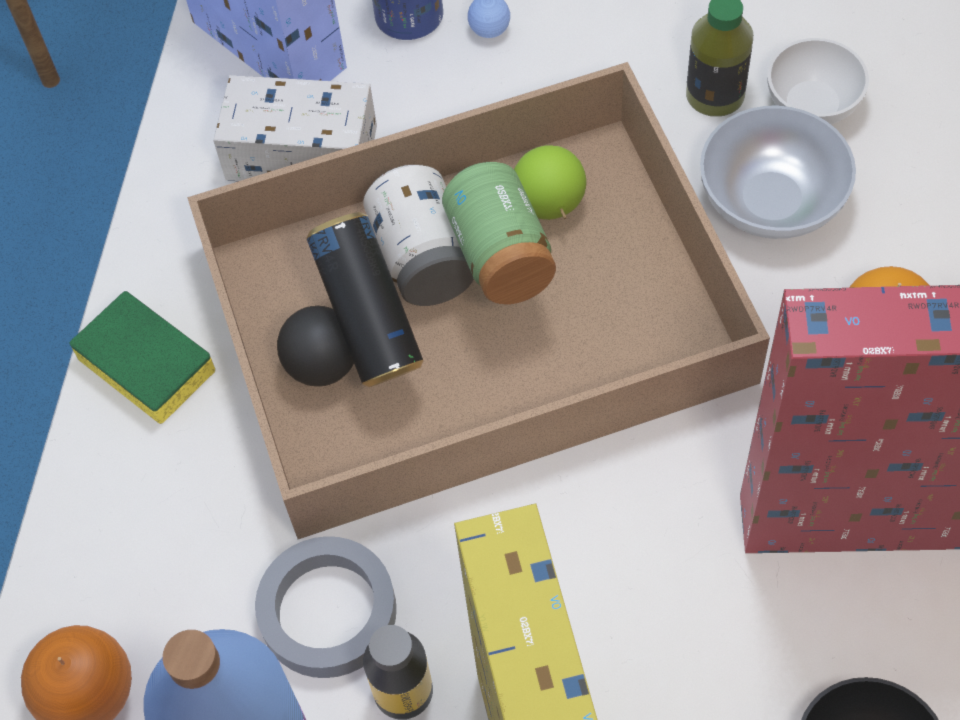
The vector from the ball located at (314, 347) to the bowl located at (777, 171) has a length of 0.4 m.
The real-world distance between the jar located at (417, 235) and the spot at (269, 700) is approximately 0.5 m.
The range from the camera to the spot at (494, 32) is 1.5 m.
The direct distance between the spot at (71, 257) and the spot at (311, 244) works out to 1.1 m.
